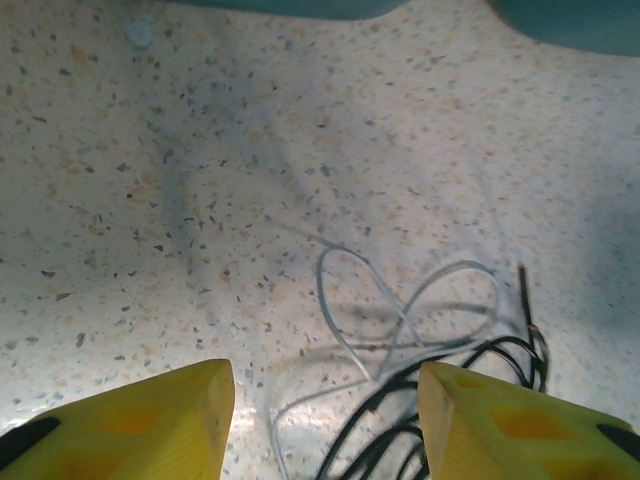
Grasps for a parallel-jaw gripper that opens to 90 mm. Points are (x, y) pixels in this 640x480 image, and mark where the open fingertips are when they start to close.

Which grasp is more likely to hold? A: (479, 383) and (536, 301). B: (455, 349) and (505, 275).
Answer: A

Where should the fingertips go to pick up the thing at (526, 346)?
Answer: [[496, 391], [550, 313]]

